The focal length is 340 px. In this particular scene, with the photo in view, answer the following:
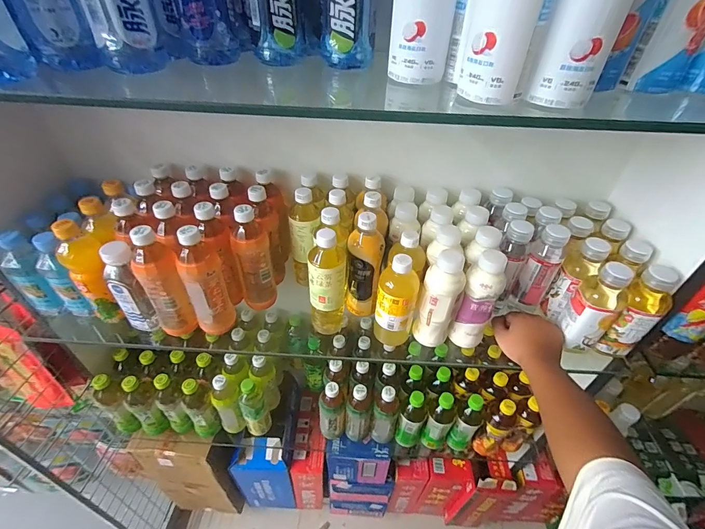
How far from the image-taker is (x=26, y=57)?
362 millimetres

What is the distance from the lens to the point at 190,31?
0.413m

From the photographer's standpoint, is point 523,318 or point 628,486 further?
point 523,318

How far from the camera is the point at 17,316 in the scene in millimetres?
737

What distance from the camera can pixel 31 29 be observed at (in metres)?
0.362

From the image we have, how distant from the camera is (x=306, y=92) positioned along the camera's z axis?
47.8 centimetres

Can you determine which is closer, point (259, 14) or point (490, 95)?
point (490, 95)

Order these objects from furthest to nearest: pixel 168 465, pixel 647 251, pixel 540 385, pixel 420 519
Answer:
pixel 420 519
pixel 168 465
pixel 647 251
pixel 540 385

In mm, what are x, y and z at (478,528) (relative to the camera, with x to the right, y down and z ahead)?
(468, 979, 1267)

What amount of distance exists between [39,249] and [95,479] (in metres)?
0.907

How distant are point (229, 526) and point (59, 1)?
1.597m

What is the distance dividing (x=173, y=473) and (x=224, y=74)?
115.0cm

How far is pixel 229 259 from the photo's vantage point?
2.045ft

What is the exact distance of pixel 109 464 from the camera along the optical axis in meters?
1.099

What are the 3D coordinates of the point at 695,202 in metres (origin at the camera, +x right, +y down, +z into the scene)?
(0.587, -0.105, 0.583)

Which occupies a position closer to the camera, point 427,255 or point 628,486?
point 628,486

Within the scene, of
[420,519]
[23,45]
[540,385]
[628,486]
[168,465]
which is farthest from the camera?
[420,519]

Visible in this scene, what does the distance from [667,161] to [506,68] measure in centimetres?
49.5

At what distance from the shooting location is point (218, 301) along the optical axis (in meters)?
0.586

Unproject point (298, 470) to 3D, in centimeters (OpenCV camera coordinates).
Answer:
(-16.5, 63.2, 104.9)

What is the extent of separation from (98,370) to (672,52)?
1.124 m

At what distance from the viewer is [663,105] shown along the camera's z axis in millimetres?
410

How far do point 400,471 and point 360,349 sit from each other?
472 millimetres
